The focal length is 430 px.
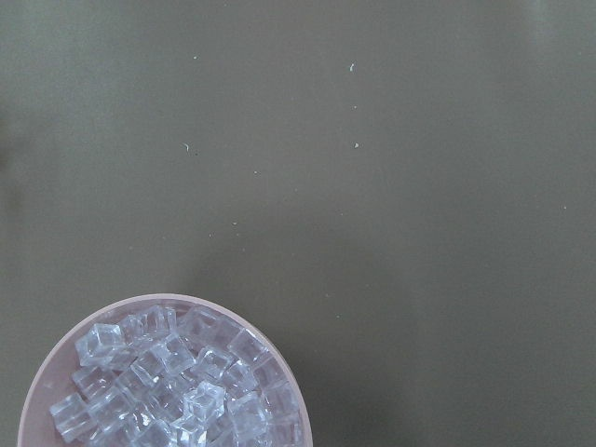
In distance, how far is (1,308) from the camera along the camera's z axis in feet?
1.329

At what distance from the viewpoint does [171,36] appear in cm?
41.3

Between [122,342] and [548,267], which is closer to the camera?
[122,342]

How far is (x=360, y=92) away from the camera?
383 mm

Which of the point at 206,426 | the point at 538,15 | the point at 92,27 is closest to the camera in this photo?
the point at 206,426

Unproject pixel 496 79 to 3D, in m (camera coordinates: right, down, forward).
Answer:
(0.169, -0.125, 0.369)

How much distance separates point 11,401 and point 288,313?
0.269 m

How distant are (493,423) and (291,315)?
0.180 m

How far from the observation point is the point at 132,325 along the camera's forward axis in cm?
30.9

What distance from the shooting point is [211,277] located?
1.256 ft

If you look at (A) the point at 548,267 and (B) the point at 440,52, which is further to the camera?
(B) the point at 440,52

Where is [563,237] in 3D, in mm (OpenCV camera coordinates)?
(214, 9, 349)

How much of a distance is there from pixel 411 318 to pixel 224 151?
0.218 m

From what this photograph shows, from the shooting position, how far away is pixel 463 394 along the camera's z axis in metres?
0.345

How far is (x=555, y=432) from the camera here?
1.094 ft

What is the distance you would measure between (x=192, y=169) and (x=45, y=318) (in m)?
0.193

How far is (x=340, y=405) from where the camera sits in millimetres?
356

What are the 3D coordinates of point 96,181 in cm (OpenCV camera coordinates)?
(-19.0, -4.2, 40.7)

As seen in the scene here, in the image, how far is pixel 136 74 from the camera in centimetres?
41.4

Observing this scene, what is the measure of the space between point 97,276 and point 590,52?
0.472m

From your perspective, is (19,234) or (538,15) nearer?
(538,15)

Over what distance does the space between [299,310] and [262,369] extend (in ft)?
0.257

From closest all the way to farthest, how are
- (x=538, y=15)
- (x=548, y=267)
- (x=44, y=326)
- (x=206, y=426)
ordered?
(x=206, y=426) < (x=548, y=267) < (x=538, y=15) < (x=44, y=326)
